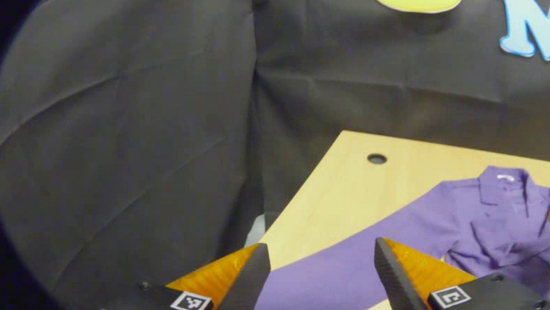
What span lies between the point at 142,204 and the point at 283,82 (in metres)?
0.769

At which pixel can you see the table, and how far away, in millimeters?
(325, 190), 501 millimeters

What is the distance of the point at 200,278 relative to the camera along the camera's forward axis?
9.9 centimetres

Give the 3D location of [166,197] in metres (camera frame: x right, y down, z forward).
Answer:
(-0.391, 0.172, 0.718)

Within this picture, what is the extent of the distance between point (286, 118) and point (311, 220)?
2.172 feet

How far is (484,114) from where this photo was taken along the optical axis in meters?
0.465

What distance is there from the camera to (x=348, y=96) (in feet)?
2.512

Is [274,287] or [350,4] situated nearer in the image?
[274,287]

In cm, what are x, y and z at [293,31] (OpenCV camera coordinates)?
(5.2, -55.7, 76.6)

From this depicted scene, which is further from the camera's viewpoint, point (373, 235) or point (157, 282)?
point (157, 282)

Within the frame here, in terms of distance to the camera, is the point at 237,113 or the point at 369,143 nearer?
the point at 369,143

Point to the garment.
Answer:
(498,225)

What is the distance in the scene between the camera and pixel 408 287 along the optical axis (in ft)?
0.238

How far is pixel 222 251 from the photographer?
0.977 metres

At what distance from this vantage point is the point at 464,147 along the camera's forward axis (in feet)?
1.806

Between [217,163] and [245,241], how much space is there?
55.5 cm

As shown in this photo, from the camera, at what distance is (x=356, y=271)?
0.284m

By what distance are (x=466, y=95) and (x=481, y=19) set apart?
31.7 centimetres

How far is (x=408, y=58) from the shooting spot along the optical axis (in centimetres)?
56.8
